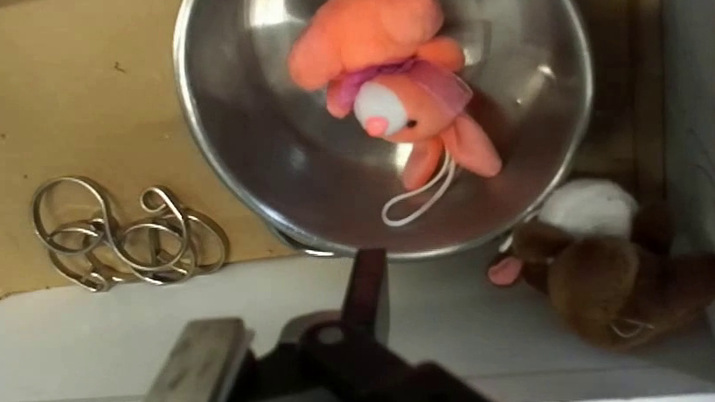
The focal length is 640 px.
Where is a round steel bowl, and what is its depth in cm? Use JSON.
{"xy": [244, 141], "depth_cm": 22.0}
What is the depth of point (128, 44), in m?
0.247
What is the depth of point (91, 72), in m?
0.255
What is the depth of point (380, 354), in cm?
10.5
